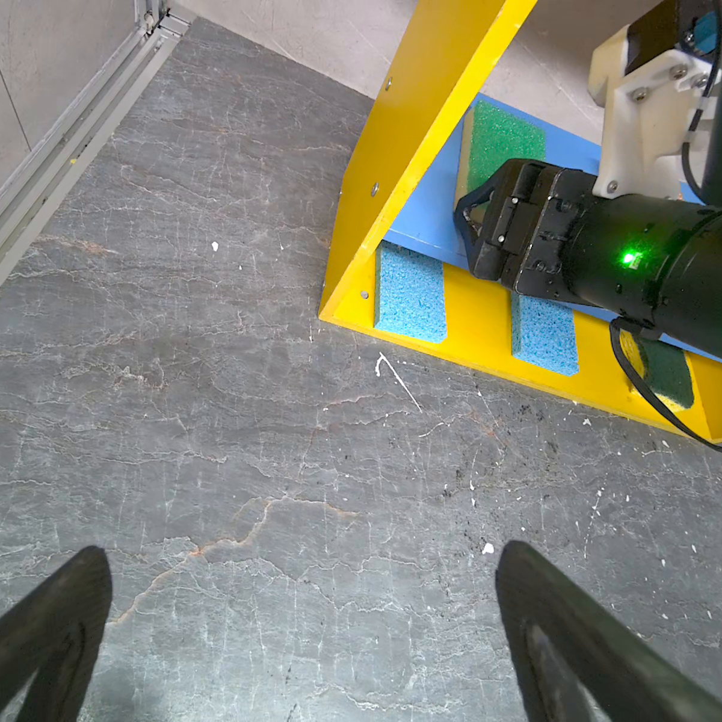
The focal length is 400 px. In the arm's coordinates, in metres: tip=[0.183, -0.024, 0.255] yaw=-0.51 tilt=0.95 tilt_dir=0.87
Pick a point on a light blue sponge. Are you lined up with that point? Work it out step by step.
Light blue sponge: pixel (409, 274)
Where the gripper would land if lowered vertically: (220, 563)
Offset right in the picture ≈ 0.177 m
Offset up in the picture ≈ 0.256 m
Picture right, in the arm's axes = (cos(yaw), sin(yaw)) = (cos(-0.51), sin(-0.51)) = (0.873, -0.488)
Picture up, in the arm's axes = (-sin(yaw), cos(yaw)) = (0.488, 0.873)
Move = offset right × picture right + offset up × picture up = 0.177 × (0.873, -0.488) + 0.256 × (0.488, 0.873) = (0.279, 0.137) m
Target = tip + move = (0.183, -0.024) + (0.279, 0.137) = (0.462, 0.113) m
Length of the move = √(0.279² + 0.137²) = 0.311 m
Lined up (within 0.02 m)? 0.311 ≥ 0.02, so no
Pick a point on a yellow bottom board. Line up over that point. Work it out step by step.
Yellow bottom board: pixel (477, 347)
Where the gripper would land if lowered vertically: (220, 563)
Offset right in the picture ≈ 0.262 m
Offset up in the picture ≈ 0.193 m
Picture right, in the arm's axes = (cos(yaw), sin(yaw)) = (cos(-0.51), sin(-0.51)) = (0.873, -0.488)
Picture up, in the arm's axes = (-sin(yaw), cos(yaw)) = (0.488, 0.873)
Move = offset right × picture right + offset up × picture up = 0.262 × (0.873, -0.488) + 0.193 × (0.488, 0.873) = (0.323, 0.041) m
Target = tip + move = (0.183, -0.024) + (0.323, 0.041) = (0.506, 0.017) m
Length of the move = √(0.323² + 0.041²) = 0.326 m
Lined up before moving (within 0.02 m)? 0.326 ≥ 0.02, so no
